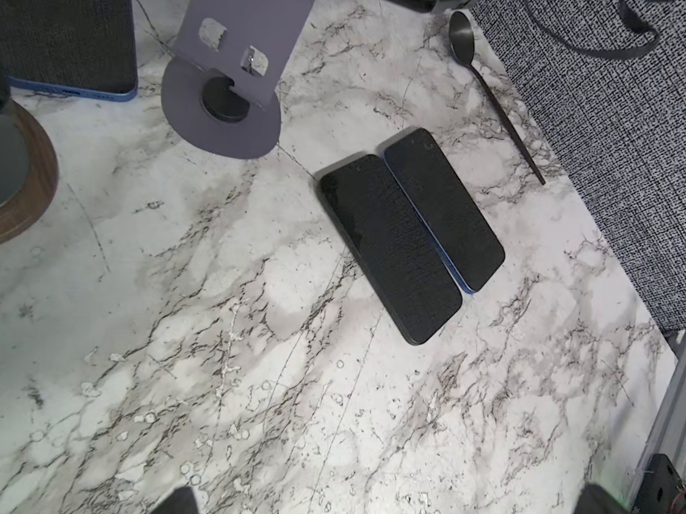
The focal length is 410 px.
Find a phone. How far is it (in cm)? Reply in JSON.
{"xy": [373, 214], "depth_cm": 33.2}
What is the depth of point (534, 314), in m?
0.412
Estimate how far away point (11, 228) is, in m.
0.212
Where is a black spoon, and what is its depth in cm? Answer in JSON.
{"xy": [459, 21], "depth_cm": 45.9}
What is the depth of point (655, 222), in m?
0.549
